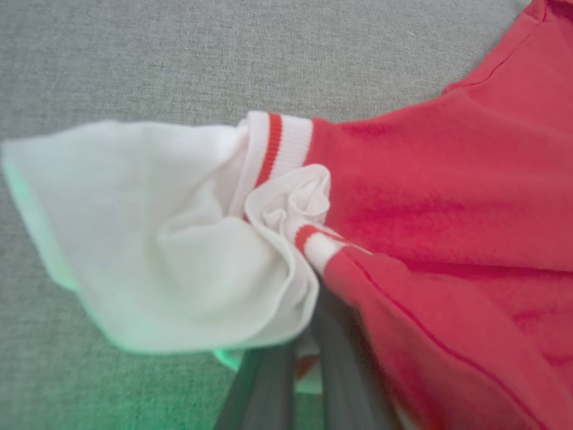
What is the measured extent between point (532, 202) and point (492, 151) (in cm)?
2.9

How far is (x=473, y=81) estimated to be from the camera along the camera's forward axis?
0.463ft

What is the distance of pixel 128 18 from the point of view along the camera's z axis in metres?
0.131

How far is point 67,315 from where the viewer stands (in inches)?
3.36

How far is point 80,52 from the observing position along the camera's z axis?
12.0cm

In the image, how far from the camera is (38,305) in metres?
0.085

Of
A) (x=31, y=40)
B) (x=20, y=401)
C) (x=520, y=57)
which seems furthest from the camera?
(x=520, y=57)

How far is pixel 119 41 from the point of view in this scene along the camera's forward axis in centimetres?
12.4

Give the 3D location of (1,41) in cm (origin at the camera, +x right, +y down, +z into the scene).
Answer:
(-11.2, -6.8, 11.9)

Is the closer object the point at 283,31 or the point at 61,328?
the point at 61,328

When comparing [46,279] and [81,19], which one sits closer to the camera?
[46,279]

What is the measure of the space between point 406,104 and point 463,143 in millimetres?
31

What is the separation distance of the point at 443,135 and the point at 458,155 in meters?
0.011

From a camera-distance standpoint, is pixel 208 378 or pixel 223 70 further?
pixel 223 70

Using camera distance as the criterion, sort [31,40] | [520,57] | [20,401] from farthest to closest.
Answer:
[520,57]
[31,40]
[20,401]

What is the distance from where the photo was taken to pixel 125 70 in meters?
0.119

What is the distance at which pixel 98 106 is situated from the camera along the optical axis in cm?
11.1

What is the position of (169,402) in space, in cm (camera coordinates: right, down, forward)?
(-3.3, 5.3, 8.1)

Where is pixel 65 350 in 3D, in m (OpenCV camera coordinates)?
(-0.061, 0.038, 0.082)

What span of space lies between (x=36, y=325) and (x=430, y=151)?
150 mm

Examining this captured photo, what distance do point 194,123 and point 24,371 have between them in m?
0.091

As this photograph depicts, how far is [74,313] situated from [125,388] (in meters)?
0.026

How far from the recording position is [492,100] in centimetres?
13.8
